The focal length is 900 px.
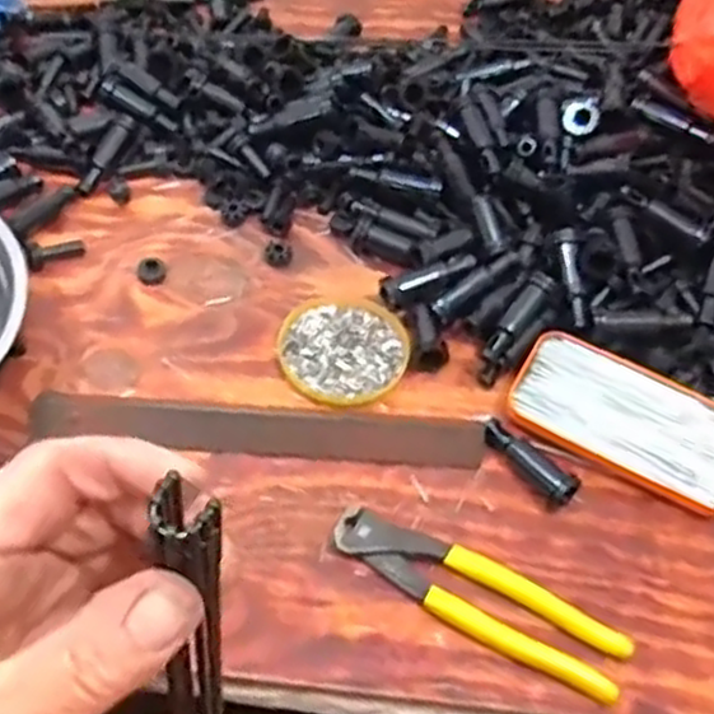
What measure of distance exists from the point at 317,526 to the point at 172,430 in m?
0.105

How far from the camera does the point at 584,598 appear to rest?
1.670 feet

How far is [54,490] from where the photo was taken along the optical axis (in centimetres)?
24.4

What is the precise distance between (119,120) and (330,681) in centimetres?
43.7

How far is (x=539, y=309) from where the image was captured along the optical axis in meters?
0.597

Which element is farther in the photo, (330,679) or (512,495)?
(512,495)

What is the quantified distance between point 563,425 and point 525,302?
0.083m

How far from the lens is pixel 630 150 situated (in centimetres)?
65.3

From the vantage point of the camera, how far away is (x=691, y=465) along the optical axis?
556 millimetres

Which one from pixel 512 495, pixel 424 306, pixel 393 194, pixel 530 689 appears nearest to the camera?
pixel 530 689

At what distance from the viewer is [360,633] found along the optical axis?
1.579ft

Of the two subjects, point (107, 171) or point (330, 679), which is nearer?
point (330, 679)

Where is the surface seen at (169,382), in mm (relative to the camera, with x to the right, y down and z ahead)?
(-119, 16, 572)

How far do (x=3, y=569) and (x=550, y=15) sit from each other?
774mm

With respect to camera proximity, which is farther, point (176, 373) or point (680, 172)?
point (680, 172)

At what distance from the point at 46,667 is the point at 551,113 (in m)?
0.573

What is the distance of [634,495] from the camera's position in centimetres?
54.5

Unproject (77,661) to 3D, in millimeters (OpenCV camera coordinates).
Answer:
(-67, 72, 214)

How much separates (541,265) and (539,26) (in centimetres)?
34.0

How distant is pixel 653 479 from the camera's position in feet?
1.788

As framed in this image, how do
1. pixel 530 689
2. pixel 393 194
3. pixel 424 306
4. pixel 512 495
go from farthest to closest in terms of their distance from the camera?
pixel 393 194
pixel 424 306
pixel 512 495
pixel 530 689

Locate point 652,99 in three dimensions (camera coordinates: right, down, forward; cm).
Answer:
(22.5, -19.6, 68.9)

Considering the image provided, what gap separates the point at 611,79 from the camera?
2.309ft
